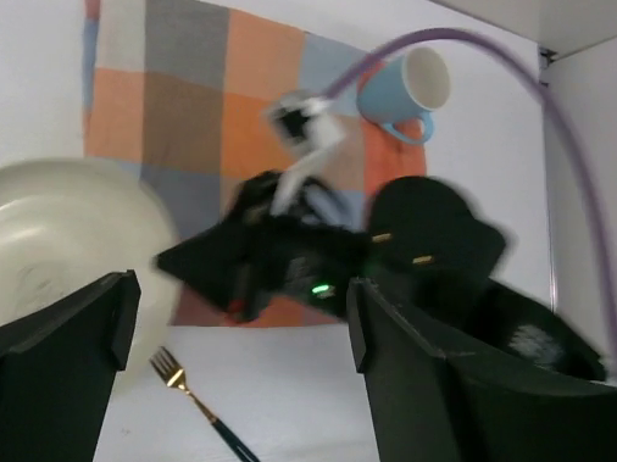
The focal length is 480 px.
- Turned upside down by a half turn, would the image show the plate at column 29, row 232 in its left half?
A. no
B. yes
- A
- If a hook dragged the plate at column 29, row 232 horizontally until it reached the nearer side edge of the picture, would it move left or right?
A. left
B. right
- A
